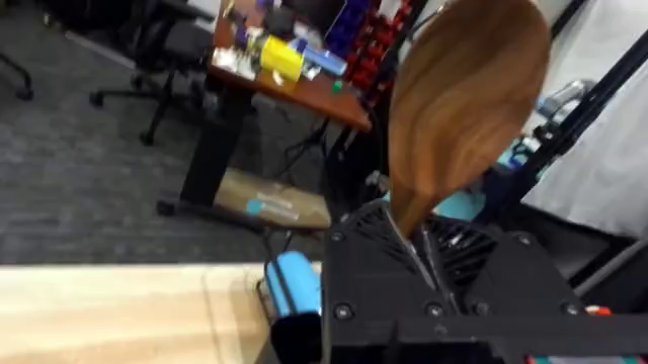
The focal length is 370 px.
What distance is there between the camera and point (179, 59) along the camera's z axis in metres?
1.83

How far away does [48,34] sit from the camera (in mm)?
2440

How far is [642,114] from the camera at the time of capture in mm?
1440

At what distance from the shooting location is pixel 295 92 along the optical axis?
1406 mm

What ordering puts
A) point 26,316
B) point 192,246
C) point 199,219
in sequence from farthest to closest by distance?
point 199,219
point 192,246
point 26,316

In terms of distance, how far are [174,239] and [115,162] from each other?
1.817ft

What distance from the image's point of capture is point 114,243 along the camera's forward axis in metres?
1.46

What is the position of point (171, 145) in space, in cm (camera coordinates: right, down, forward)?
(-85.5, -23.3, 210.9)

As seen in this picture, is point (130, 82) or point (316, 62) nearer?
point (316, 62)

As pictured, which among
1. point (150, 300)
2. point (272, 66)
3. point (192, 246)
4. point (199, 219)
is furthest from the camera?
point (199, 219)

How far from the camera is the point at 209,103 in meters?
2.61

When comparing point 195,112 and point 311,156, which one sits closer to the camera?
point 195,112

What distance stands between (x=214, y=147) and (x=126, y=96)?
1116 mm

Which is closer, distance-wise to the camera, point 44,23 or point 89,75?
point 89,75

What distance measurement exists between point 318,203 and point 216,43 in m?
0.97

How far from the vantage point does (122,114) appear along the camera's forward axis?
212.9 centimetres

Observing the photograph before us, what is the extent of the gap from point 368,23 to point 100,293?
10.462ft

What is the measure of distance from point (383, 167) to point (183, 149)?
1.27 m

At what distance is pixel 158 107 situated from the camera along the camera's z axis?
2130 millimetres

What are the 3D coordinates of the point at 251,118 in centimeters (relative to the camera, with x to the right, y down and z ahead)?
(-52.7, -50.8, 279.5)

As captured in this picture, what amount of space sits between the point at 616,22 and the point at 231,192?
1.93 m

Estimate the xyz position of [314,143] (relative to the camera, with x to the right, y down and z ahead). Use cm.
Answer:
(-4.2, -27.0, 232.6)

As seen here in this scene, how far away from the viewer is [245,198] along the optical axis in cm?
177.5
